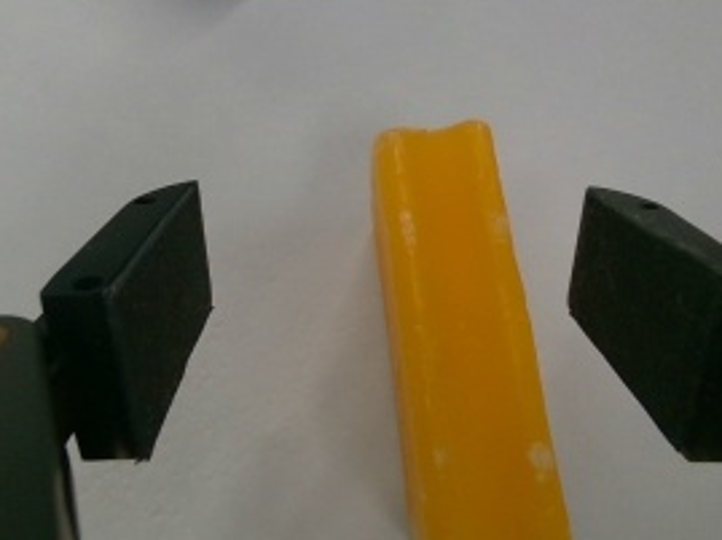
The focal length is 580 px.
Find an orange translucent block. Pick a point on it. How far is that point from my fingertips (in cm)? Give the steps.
Where the fingertips would meet: pixel (377, 214), depth ≈ 10.8 cm
Orange translucent block: pixel (479, 460), depth ≈ 12.0 cm
Forward = object depth - fingertip depth = 12.0 - 10.8 = 1.2 cm
Right of the fingertips ≈ 2.2 cm
Down from the fingertips ≈ 5.0 cm
Straight-line distance = √(forward² + right² + down²) = √(1.2² + 2.2² + 5.0²) = 5.6 cm
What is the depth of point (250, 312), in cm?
19.7
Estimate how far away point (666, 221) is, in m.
0.09
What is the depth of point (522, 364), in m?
0.13
